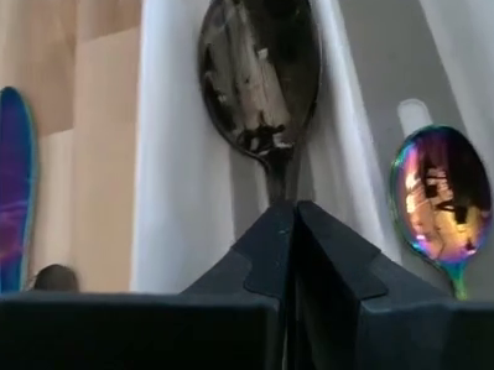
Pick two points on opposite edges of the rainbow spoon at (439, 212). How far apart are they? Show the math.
Actual span ~ 3.0 cm
Edges: (395, 221), (491, 202)
Span in the image = sqrt((491 - 395)**2 + (221 - 202)**2) = 98 px
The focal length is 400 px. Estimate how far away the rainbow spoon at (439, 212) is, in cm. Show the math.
Depth = focal length * actual span / span in the image = 400 * 3.0 / 98 = 12.2 cm
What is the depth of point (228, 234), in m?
0.145
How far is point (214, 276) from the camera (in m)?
0.065
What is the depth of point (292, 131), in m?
0.135
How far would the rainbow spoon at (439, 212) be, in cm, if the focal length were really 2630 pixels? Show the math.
Depth = focal length * actual span / span in the image = 2630 * 3.0 / 98 = 80.5 cm
